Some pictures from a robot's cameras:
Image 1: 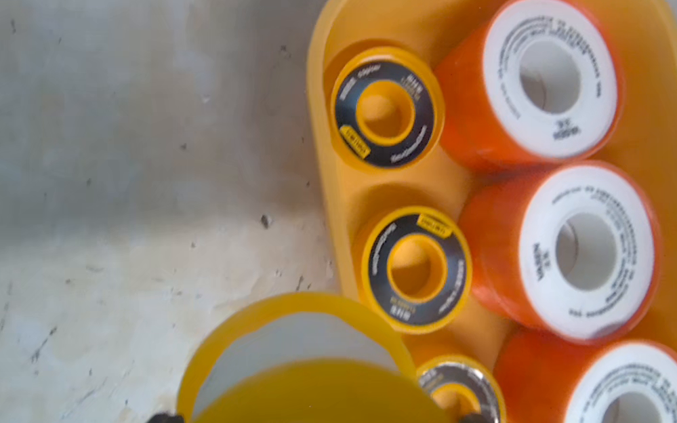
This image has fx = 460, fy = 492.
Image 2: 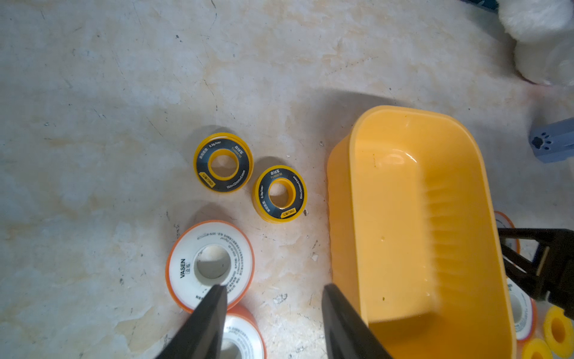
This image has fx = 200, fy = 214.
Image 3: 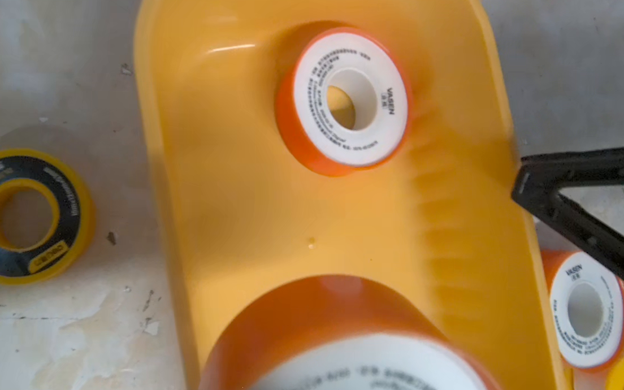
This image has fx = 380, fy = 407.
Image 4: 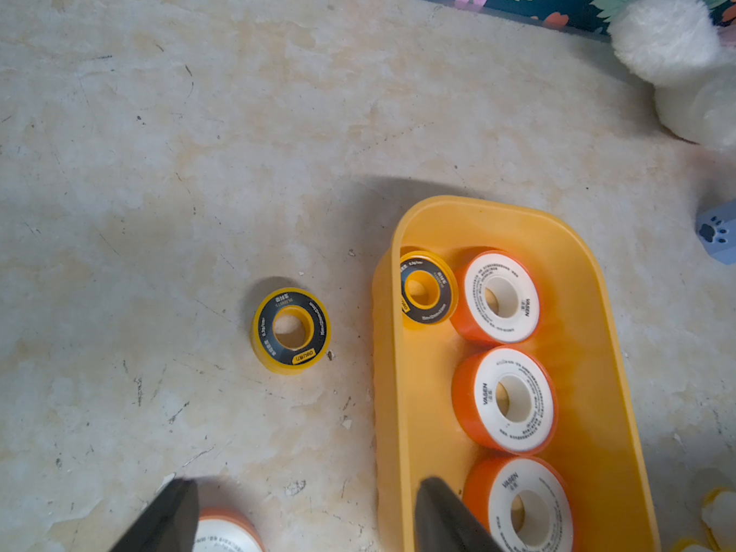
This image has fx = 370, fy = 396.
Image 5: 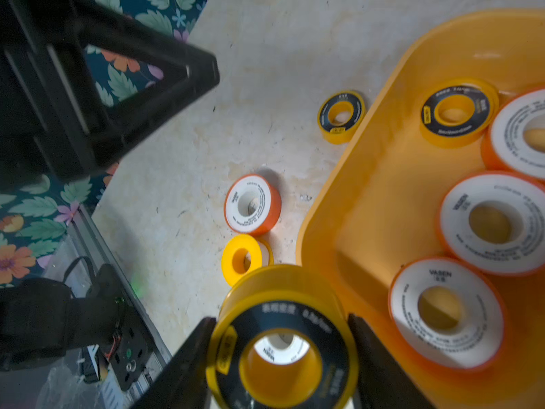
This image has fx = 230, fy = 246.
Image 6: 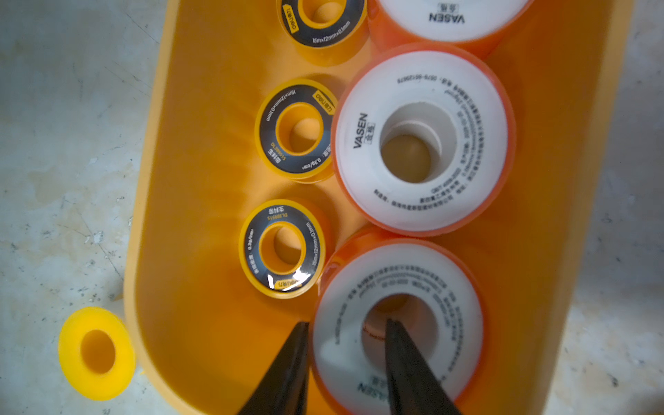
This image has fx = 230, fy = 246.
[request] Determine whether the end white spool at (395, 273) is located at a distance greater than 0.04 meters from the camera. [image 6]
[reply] yes
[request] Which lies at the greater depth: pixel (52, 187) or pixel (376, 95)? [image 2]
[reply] pixel (376, 95)
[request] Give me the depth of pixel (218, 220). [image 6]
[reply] 0.127 meters
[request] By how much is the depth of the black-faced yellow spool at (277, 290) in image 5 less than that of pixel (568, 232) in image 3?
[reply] 0.094 meters
